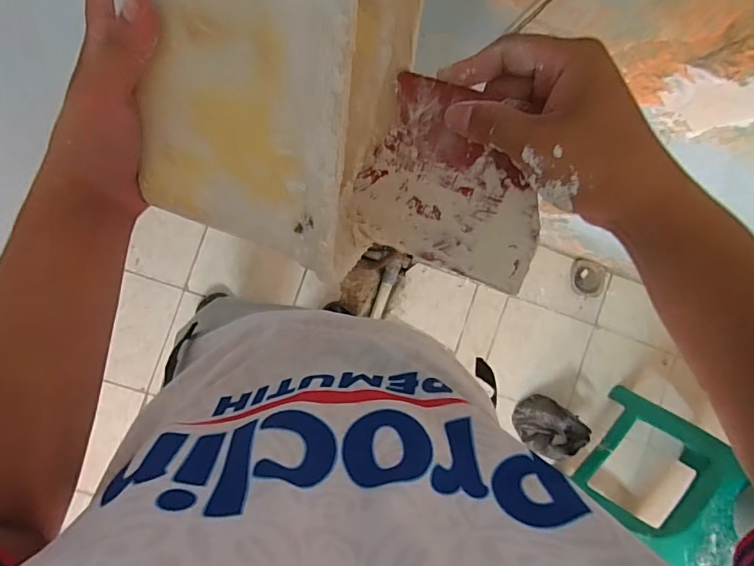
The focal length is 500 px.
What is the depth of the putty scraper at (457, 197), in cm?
30.8
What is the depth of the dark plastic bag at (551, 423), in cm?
149.7
